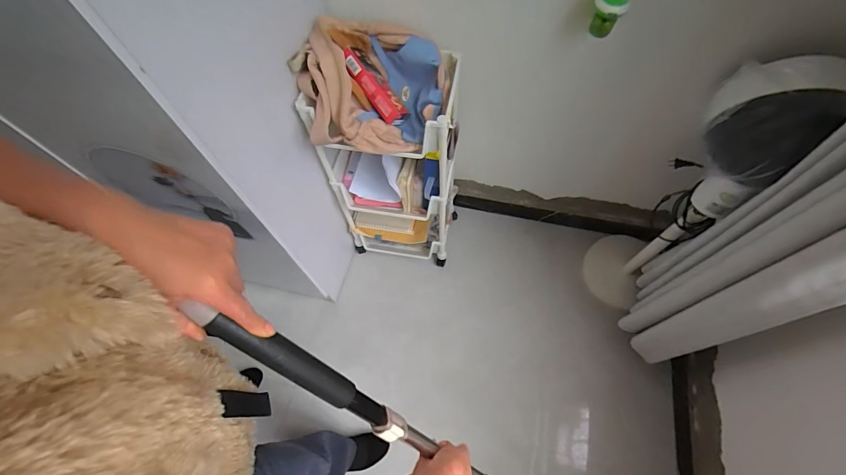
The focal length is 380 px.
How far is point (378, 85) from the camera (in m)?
0.83
